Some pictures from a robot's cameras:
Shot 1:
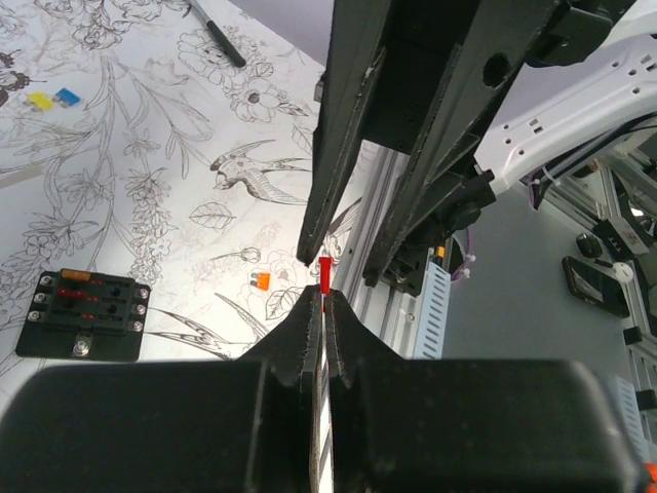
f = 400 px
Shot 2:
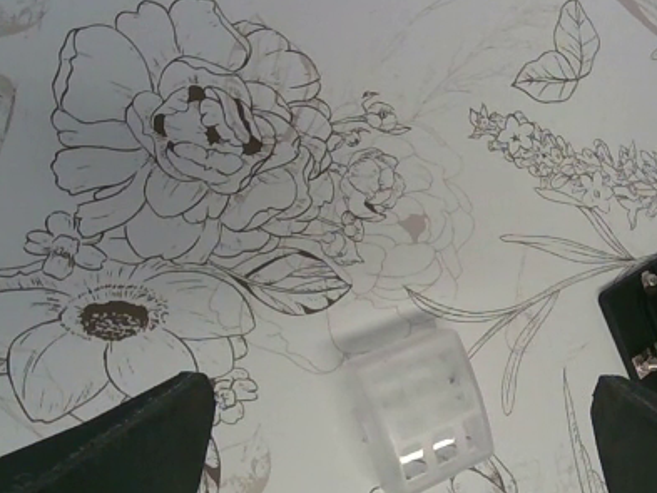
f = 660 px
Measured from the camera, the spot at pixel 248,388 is 10.2 in away.
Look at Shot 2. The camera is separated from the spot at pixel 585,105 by 13.0 in.
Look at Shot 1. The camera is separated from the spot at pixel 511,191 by 29.5 in.
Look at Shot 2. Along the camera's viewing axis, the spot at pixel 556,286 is 12.2 in out.
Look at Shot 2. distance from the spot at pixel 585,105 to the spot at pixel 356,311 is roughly 6.5 in
